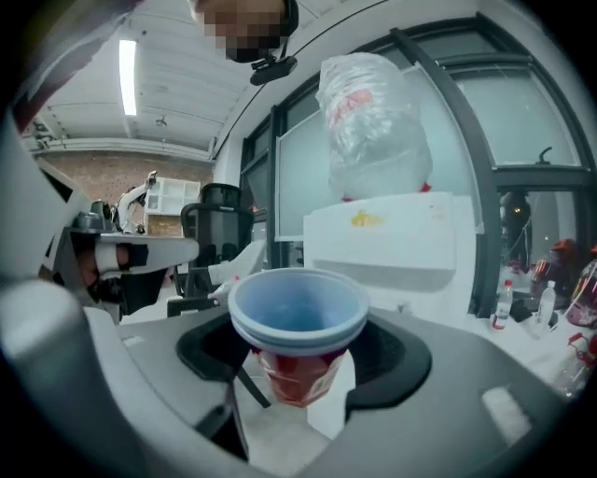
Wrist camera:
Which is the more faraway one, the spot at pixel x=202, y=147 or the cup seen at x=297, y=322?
spot at pixel x=202, y=147
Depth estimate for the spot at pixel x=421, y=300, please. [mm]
165
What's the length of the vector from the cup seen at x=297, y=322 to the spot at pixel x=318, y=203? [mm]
1087
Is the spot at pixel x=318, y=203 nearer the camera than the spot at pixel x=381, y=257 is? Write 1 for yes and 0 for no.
0
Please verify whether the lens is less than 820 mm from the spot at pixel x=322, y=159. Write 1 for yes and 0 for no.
0
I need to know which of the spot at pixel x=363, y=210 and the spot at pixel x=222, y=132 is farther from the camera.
spot at pixel x=222, y=132
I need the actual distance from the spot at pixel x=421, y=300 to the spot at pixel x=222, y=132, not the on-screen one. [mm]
3181
